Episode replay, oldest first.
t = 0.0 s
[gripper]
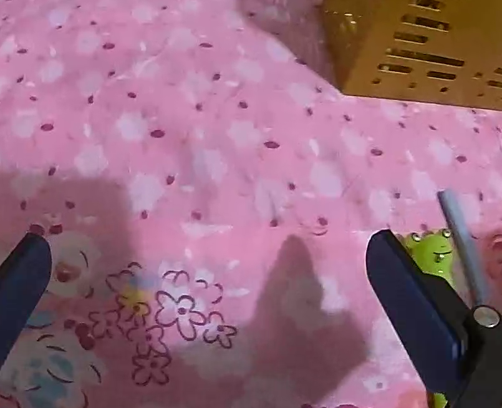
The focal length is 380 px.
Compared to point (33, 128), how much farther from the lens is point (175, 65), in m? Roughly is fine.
0.03 m
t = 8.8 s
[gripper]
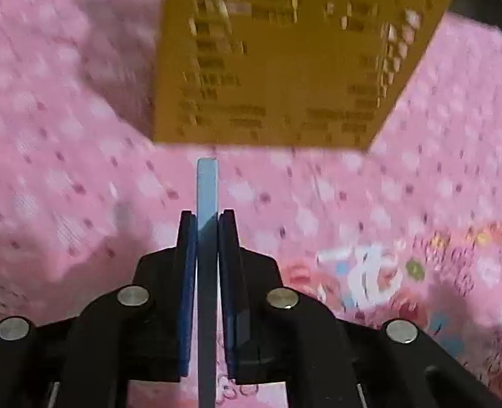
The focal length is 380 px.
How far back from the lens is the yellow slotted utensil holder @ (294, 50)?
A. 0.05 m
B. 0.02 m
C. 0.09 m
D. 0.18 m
D. 0.18 m
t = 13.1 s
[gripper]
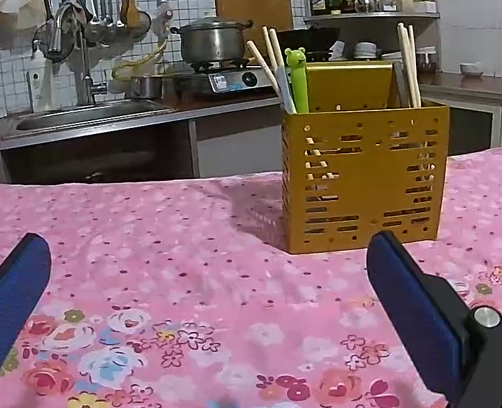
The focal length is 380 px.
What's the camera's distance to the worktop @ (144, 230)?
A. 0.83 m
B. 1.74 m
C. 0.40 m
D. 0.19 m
C. 0.40 m
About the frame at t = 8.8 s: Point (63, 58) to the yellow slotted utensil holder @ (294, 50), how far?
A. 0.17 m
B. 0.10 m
A. 0.17 m
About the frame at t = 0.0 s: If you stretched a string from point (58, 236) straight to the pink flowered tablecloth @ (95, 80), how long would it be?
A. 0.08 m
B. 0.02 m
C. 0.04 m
A. 0.08 m
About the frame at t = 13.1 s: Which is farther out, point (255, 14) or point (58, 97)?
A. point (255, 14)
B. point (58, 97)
A. point (255, 14)
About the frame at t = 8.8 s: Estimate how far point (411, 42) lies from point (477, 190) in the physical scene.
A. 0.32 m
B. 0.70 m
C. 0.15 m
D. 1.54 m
C. 0.15 m
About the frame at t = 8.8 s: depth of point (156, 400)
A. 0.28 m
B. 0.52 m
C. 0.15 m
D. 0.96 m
C. 0.15 m
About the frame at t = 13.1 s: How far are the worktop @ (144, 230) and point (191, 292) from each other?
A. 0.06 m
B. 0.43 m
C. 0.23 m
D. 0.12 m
D. 0.12 m
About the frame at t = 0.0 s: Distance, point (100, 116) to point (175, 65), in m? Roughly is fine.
0.05 m
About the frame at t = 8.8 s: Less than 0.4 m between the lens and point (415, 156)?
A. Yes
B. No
A. Yes
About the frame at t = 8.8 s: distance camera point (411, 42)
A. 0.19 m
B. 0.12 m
A. 0.19 m
